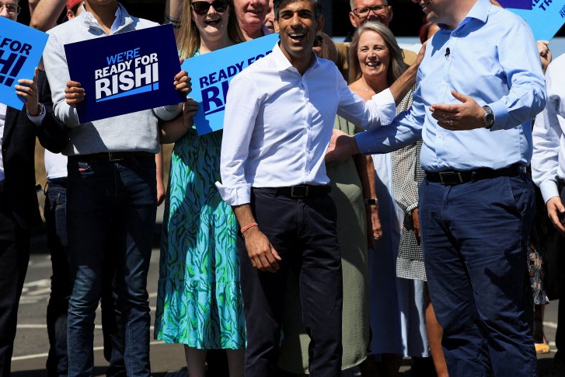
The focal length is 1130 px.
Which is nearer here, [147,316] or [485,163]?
[485,163]

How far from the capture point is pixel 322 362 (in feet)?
18.4

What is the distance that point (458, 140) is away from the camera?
5.45 meters

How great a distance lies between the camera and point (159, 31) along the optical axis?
6119 mm

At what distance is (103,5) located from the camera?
6443 millimetres

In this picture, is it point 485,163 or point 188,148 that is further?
point 188,148

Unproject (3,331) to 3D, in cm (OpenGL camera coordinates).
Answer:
(-155, -79, -626)

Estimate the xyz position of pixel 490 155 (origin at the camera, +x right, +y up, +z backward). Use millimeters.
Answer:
(996, 160, -5386)

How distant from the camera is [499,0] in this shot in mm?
7511

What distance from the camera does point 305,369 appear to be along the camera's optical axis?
20.9ft

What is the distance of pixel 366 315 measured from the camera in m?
6.52

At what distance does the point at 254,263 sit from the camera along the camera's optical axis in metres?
5.53

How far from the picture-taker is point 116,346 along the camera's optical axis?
279 inches

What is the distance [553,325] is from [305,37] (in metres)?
5.72

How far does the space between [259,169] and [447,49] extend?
1.10 metres

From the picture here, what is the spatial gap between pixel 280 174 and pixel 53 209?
95.5 inches

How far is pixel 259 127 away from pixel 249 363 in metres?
1.18

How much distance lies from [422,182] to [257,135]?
34.2 inches

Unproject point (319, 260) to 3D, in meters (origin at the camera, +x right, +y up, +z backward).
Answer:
(0.18, -0.36, -5.65)

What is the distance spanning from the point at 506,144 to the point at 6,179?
9.18 feet
